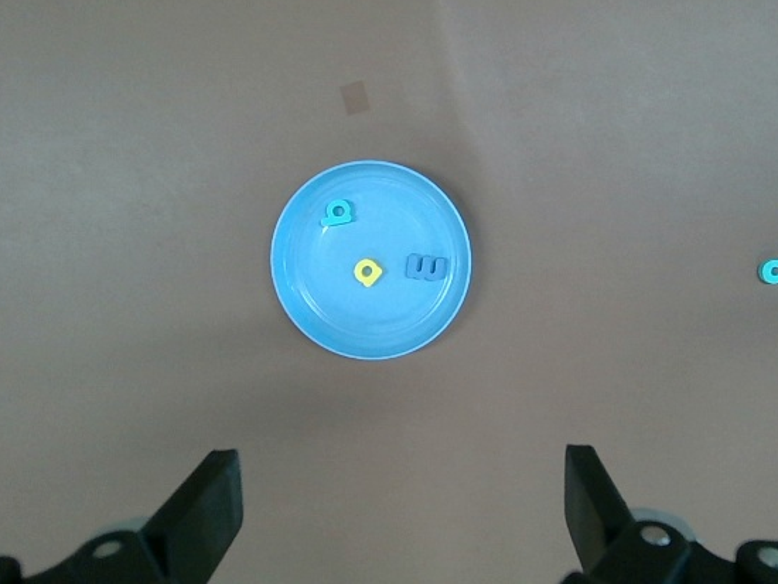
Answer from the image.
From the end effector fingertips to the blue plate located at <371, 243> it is 40.3 centimetres.
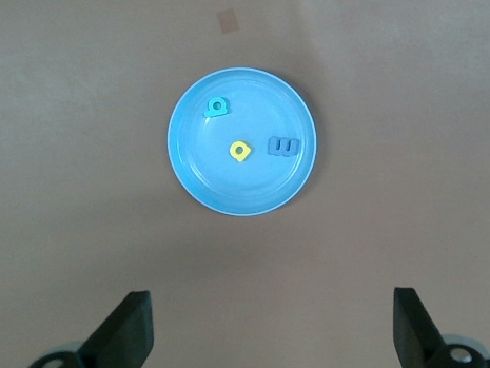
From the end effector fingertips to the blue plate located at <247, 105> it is 41.0 centimetres.
